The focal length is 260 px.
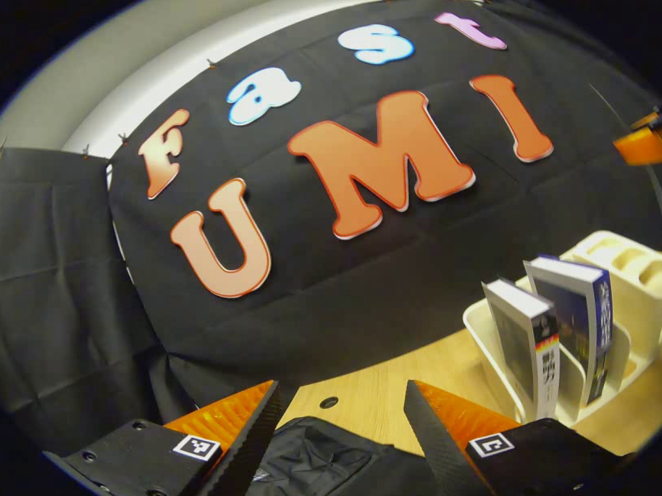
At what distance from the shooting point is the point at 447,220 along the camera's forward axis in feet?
1.882

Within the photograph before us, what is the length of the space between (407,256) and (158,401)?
1.016 metres

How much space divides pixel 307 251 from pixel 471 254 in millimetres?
412

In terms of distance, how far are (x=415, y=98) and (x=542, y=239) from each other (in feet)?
1.736

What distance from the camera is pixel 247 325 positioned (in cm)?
72.0

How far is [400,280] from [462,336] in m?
0.258

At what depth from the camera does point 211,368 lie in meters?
0.780

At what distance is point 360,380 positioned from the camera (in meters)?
0.635

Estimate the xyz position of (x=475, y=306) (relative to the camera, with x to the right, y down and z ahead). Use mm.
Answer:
(250, 112, 386)

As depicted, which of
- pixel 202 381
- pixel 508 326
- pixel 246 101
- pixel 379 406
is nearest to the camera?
pixel 508 326

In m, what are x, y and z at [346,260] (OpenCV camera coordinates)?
(0.038, 0.036, 0.627)

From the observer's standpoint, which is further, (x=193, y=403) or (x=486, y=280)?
(x=193, y=403)

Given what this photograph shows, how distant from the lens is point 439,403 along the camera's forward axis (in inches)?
3.96

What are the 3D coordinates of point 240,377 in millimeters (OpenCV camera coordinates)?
(-328, 515, 766)

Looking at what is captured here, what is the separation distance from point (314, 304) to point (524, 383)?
0.533 m

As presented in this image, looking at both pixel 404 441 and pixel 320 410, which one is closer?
pixel 404 441

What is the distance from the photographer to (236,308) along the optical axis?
28.32 inches

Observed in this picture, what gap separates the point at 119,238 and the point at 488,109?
137.1 centimetres

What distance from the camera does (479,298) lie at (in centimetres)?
59.2

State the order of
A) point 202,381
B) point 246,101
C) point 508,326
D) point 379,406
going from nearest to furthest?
point 508,326
point 379,406
point 246,101
point 202,381

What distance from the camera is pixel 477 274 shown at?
1.911ft

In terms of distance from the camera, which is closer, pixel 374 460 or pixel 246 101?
pixel 374 460

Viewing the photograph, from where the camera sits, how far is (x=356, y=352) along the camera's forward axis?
675 millimetres
